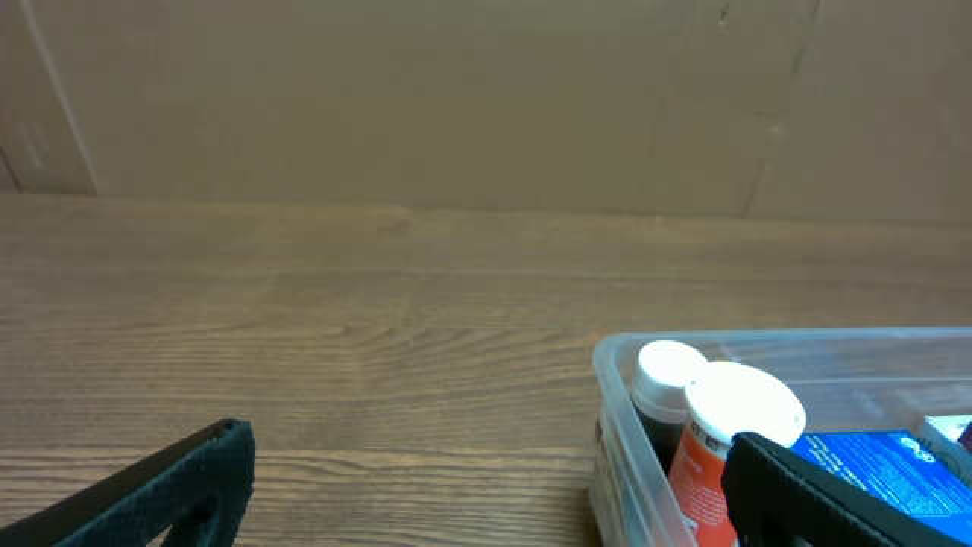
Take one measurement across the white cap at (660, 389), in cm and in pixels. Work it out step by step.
Actual size ~ 3.4 cm
Edges: (650, 417), (679, 342)
Apparent size = sqrt((679 - 650)**2 + (417 - 342)**2) = 80 px
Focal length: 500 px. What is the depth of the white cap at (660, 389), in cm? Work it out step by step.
Distance = focal length * actual size / apparent size = 500 * 3.4 / 80 = 21.2 cm
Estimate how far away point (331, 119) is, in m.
0.565
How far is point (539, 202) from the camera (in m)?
0.628
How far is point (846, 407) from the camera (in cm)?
28.4
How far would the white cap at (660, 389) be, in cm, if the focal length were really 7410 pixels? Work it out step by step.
Distance = focal length * actual size / apparent size = 7410 * 3.4 / 80 = 314.9 cm
